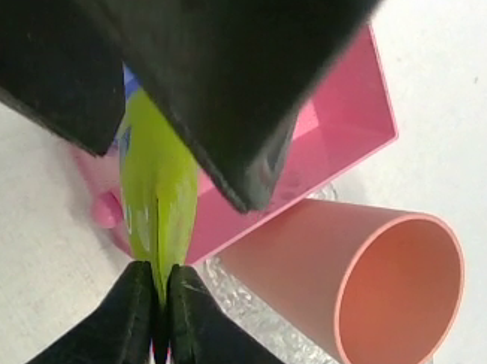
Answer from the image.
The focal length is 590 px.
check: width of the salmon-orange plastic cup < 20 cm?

yes

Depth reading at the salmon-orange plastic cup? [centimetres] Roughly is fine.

approximately 33 cm

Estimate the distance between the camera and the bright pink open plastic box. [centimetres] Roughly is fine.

approximately 38 cm

